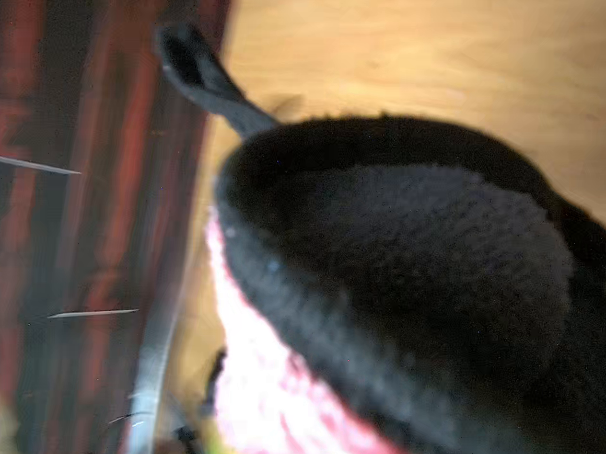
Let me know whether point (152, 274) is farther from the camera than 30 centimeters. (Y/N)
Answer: Y
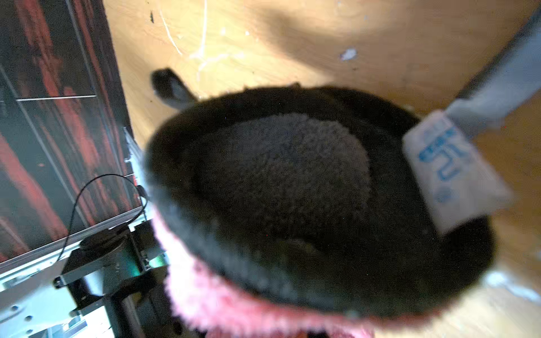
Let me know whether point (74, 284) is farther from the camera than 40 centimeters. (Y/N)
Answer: N
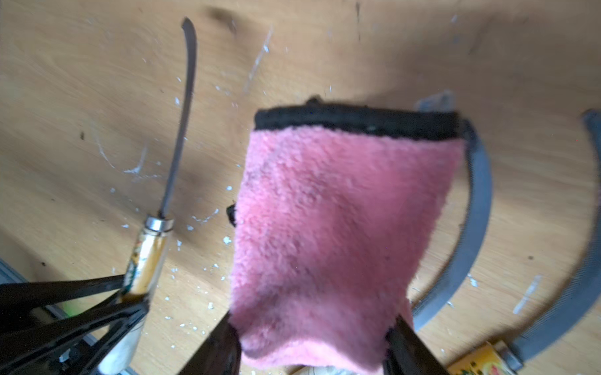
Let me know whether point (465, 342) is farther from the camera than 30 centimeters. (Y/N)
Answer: N
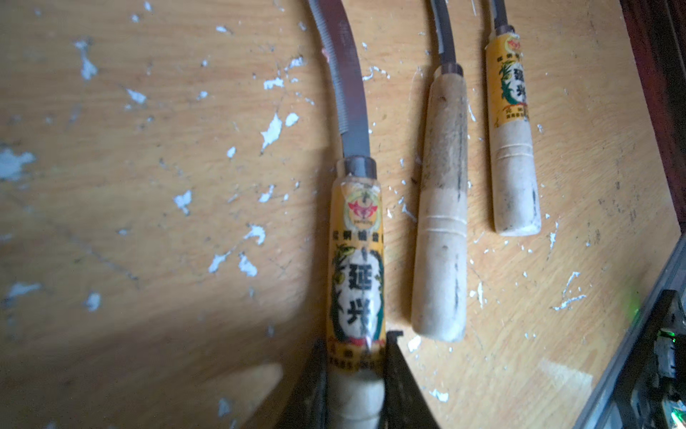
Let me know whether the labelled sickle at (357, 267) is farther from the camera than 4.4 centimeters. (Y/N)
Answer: Y
